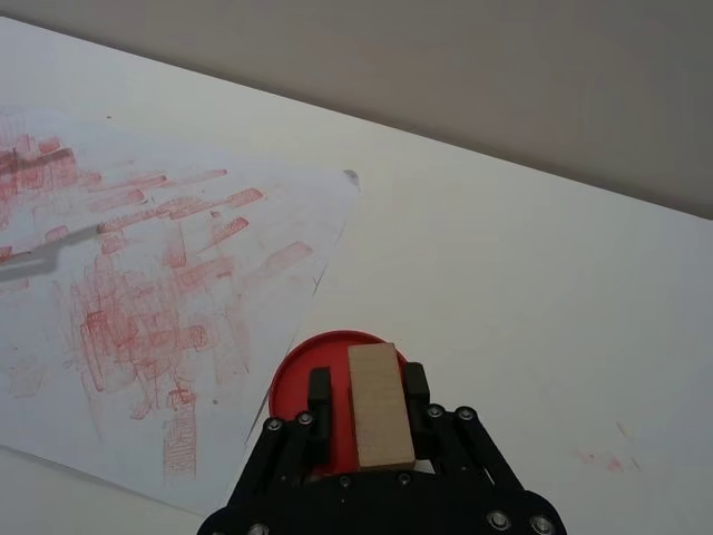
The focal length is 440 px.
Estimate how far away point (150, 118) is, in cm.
32.5
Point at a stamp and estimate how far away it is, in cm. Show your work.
Position in the image: (378, 411)
Edge pixels: (353, 409), (404, 404)
Span in the image = √((404 - 353)² + (409 - 404)²) = 51 px
True span ≈ 1.8 cm
Depth = focal length × true span / span in the image = 440 × 1.8 / 51 = 15.5 cm
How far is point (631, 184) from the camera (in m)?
0.290
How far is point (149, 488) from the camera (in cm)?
17.0
